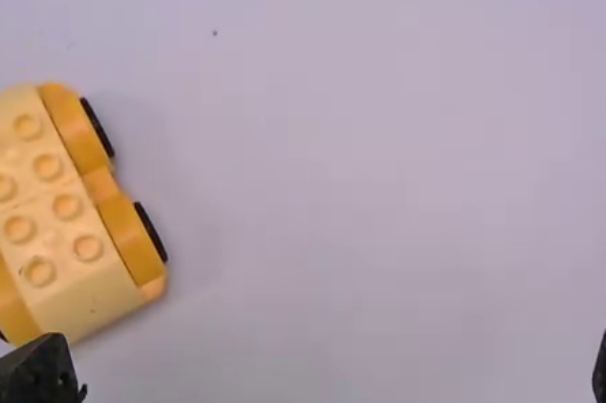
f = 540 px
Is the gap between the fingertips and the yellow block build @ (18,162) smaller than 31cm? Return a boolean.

True

